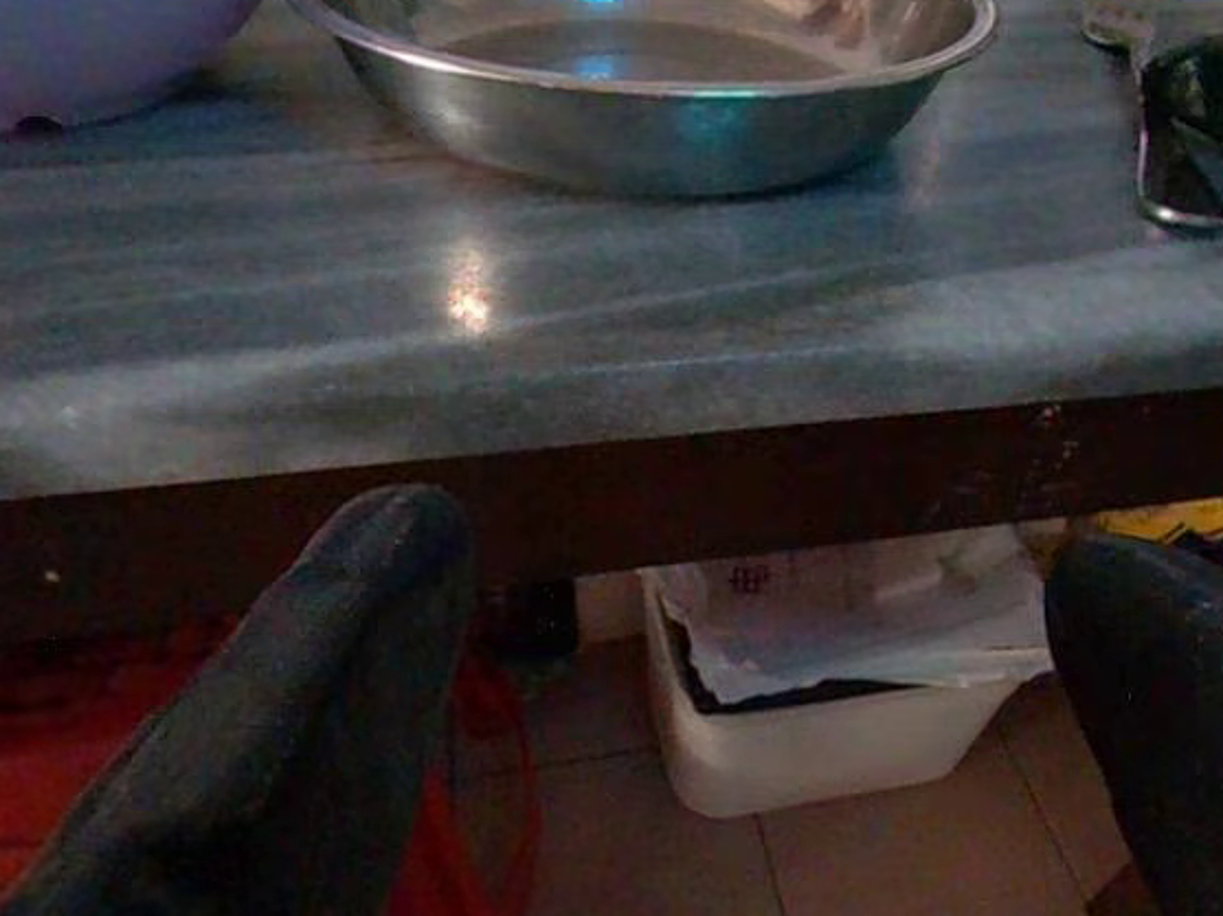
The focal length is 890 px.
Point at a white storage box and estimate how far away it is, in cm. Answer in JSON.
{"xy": [901, 745], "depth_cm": 79.1}
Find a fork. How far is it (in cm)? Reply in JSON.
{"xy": [1180, 198], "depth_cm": 20.5}
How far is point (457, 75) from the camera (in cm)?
16.5
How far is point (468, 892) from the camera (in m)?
0.555
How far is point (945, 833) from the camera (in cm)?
85.4
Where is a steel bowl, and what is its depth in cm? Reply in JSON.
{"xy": [481, 42], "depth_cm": 22.6}
